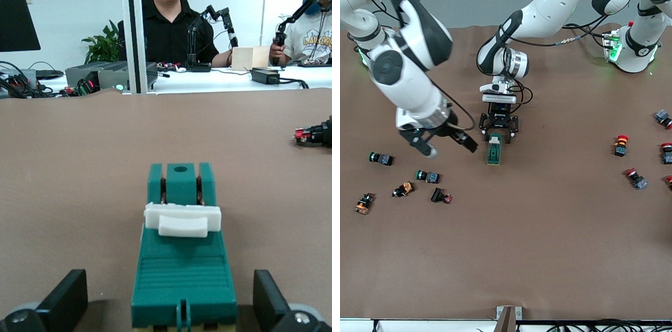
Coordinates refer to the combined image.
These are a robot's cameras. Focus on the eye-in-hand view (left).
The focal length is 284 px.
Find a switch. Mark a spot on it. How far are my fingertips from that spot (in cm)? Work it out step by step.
Where the fingertips would meet: pixel (170, 286), depth ≈ 16.4 cm
Switch: pixel (183, 267), depth ≈ 13.2 cm
Forward = object depth − fingertip depth = 13.2 − 16.4 = -3.2 cm
Right of the fingertips ≈ 0.8 cm
Down from the fingertips ≈ -2.1 cm
Straight-line distance = √(forward² + right² + down²) = √((-3.2)² + 0.8² + (-2.1)²) = 3.9 cm
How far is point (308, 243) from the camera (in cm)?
19.1
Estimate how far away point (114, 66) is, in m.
0.871
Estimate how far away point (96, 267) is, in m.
0.175
